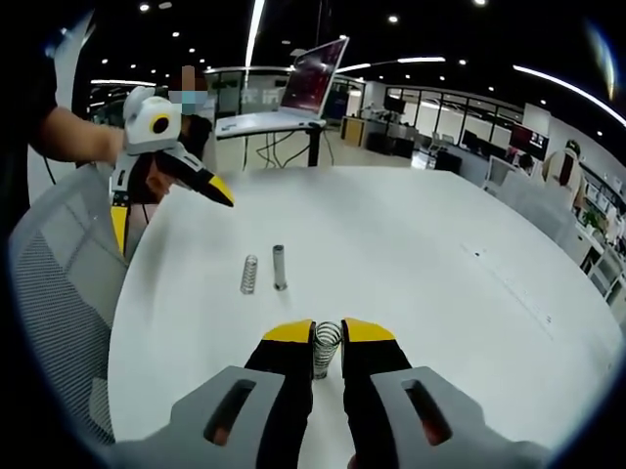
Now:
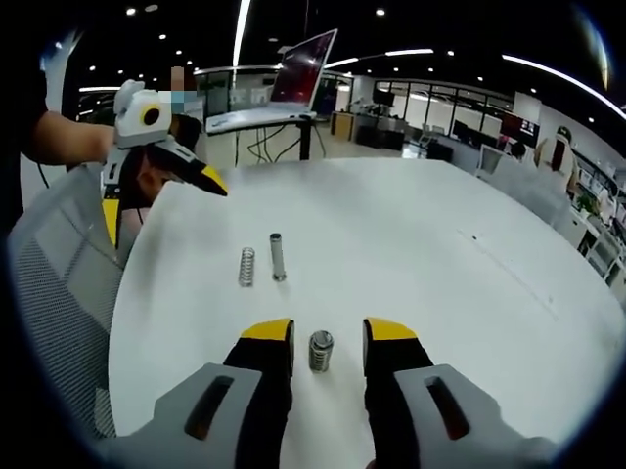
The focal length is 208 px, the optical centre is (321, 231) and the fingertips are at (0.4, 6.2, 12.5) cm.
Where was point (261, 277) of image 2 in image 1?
[263, 285]
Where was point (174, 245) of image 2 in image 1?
[179, 251]
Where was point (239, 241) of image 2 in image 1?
[243, 248]
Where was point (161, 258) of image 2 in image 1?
[166, 263]
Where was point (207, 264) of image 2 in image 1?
[211, 270]
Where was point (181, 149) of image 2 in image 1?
[189, 158]
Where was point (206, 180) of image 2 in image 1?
[213, 190]
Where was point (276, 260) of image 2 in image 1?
[278, 270]
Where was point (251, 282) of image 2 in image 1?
[253, 289]
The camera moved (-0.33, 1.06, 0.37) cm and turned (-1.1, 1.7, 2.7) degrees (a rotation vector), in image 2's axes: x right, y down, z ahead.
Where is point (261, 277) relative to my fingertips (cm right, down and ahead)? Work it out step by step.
In image 1: (263, 285)
Lens distortion: small
Corrected for the turn = (263, 285) rotated by (1.1, -1.7, -2.7) degrees = (259, 284)
Disparity in y = 284 - 277 = 7 px, too small to triangulate
Depth by eye ≈ 22.9 cm
Right of the camera ≈ -6.8 cm
Down from the camera ≈ 5.3 cm
Offset = (right, down, depth) - fingertips = (-6.8, 5.3, 22.9) - (0.4, 6.2, 12.5) = (-7.2, -0.9, 10.4) cm
Between the fingers? no
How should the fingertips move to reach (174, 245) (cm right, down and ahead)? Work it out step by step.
In image 1: (179, 251)
Lens distortion: too large to triangulate
Depth by eye ≈ 25.6 cm
Right of the camera ≈ -22.0 cm
Down from the camera ≈ 2.2 cm
Offset = (right, down, depth) - fingertips = (-22.0, 2.2, 25.6) - (0.4, 6.2, 12.5) = (-22.4, -4.0, 13.1) cm
Between the fingers? no
